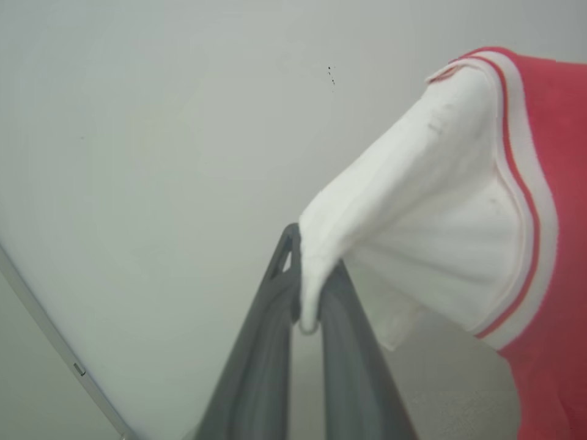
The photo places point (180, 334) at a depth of 71 cm.
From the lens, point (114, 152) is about 61 cm away.
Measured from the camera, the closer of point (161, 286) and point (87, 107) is point (87, 107).
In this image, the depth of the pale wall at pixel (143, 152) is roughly 61 cm.
